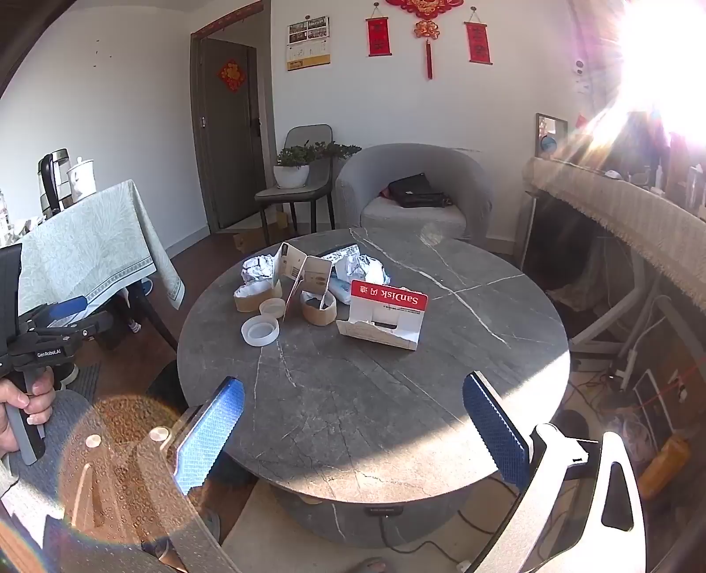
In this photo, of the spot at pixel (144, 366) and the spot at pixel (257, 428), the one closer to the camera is the spot at pixel (257, 428).
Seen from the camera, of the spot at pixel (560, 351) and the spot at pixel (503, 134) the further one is the spot at pixel (503, 134).
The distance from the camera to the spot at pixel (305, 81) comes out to 1382 mm.
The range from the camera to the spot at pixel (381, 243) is 468 mm.
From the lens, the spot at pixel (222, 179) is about 2218 mm away.
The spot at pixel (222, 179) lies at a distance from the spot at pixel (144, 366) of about 1987 mm.
